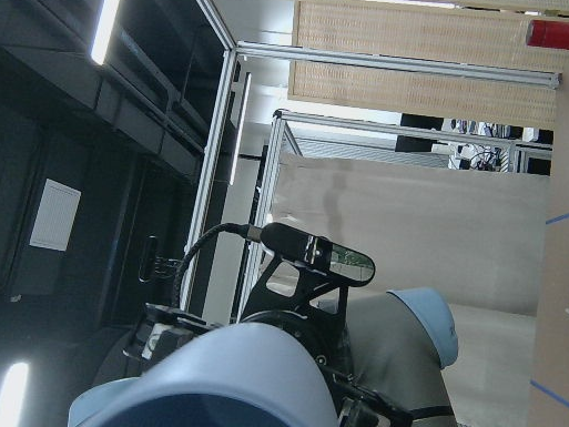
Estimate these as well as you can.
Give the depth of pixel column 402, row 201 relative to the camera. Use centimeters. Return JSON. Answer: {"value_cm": 194.4}
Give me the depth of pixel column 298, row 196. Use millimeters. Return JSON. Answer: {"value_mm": 2037}
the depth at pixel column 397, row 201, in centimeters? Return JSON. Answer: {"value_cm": 194.8}
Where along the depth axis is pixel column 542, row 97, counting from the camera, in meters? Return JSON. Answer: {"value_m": 1.778}
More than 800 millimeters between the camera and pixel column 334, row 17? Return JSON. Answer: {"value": true}
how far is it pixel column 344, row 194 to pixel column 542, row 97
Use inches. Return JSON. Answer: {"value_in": 31.2}
